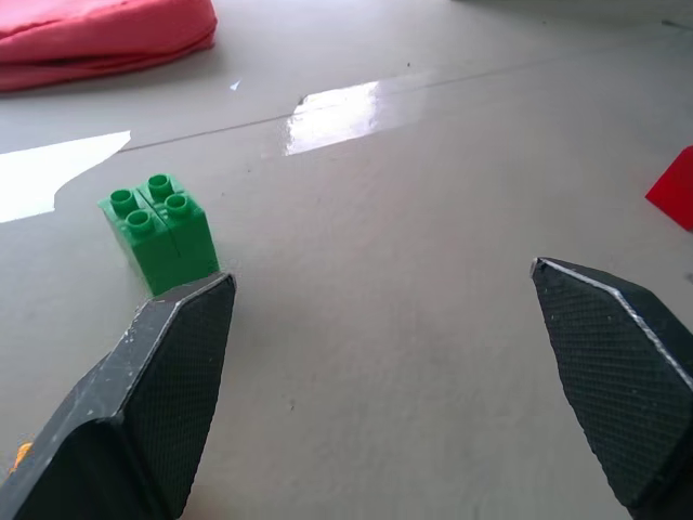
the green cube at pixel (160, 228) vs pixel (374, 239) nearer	the green cube at pixel (160, 228)
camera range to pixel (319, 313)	19.0 cm
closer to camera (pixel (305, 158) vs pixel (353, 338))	pixel (353, 338)
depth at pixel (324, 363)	17.4 cm
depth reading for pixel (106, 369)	6.1 cm
